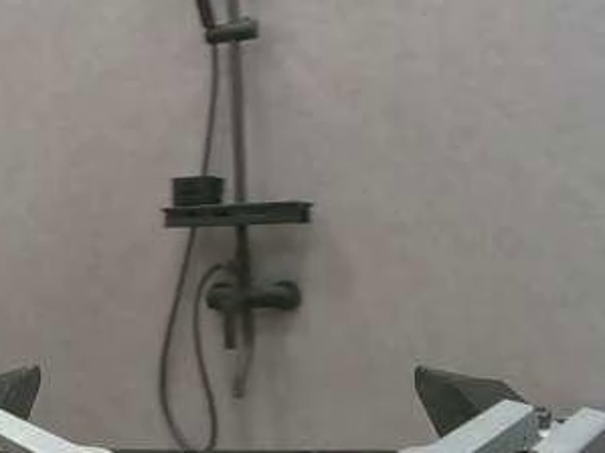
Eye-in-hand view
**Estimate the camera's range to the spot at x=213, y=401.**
1.64 m

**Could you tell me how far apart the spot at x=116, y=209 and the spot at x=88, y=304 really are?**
0.23 m

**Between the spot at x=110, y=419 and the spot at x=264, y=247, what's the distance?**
0.53 m

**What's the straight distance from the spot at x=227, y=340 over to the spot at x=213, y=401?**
0.22 m

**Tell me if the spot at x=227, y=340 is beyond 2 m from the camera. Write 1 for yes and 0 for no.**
0

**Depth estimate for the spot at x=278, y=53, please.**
1.59 m

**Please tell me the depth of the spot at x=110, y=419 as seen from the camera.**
1.72 m

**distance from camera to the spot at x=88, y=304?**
1.74 m

